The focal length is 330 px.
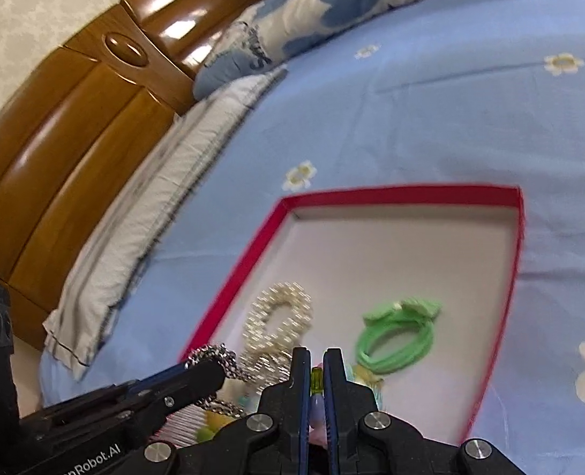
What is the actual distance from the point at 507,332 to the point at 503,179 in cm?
11.4

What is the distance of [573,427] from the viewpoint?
0.085 metres

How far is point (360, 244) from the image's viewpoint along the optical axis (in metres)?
0.243

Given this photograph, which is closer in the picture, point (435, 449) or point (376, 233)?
point (435, 449)

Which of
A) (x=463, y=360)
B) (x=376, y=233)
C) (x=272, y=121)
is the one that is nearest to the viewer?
(x=463, y=360)

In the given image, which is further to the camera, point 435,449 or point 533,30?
point 533,30

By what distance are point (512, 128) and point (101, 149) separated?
0.967 m

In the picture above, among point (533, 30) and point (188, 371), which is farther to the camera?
point (533, 30)

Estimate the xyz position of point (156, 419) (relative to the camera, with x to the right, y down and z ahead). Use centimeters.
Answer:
(-6.2, 7.8, 12.1)

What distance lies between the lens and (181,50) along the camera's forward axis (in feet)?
3.237

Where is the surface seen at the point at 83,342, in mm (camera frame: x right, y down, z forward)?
(-351, 163, 448)

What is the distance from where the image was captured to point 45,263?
0.711 metres

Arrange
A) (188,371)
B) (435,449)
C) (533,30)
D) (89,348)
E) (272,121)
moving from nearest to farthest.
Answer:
(435,449)
(188,371)
(533,30)
(89,348)
(272,121)

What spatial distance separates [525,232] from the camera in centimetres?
16.3

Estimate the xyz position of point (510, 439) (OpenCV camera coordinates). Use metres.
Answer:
(0.097, 0.088, 0.102)

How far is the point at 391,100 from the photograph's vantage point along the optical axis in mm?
348

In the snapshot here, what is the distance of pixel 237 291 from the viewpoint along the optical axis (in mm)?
277

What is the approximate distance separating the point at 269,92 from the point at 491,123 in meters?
0.553

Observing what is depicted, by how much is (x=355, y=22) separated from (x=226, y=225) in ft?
1.919

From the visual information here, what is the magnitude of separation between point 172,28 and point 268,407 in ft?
4.189

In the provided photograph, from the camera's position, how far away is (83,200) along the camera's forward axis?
789mm

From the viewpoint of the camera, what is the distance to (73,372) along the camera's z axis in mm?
441

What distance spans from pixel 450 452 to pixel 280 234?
259 mm
